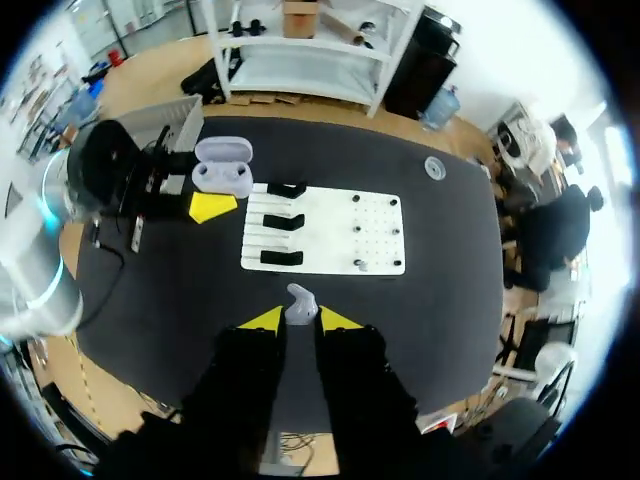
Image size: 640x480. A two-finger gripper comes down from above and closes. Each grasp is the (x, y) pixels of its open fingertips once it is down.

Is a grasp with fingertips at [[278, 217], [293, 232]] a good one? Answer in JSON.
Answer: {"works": false, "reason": "too_narrow"}

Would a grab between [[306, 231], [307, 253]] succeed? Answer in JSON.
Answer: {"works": false, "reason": "finger_hits_object"}

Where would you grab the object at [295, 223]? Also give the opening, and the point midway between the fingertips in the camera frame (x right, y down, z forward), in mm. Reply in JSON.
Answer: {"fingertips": [[283, 236], [284, 213]], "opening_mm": 40, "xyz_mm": [-41, -15, 361]}

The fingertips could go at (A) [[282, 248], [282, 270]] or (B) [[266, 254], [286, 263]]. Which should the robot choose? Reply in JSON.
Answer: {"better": "A", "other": "too_narrow"}

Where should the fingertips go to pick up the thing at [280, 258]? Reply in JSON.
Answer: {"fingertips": [[280, 271], [282, 247]]}

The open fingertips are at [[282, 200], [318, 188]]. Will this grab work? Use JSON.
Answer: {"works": false, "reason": "slips"}

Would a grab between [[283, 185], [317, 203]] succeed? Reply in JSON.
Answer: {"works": false, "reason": "slips"}

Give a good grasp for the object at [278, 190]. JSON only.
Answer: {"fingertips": [[286, 204], [287, 183]]}

